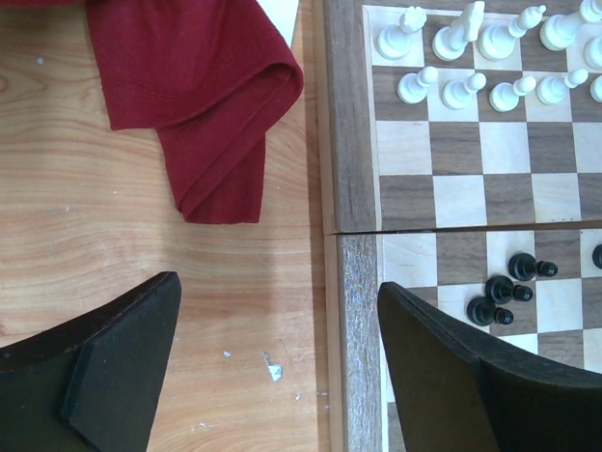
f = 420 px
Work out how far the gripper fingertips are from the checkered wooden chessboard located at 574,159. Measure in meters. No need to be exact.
0.20m
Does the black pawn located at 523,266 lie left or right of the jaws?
Right
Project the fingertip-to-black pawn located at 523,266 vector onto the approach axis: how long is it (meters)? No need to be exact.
0.05m
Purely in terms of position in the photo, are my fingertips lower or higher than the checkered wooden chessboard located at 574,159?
Lower
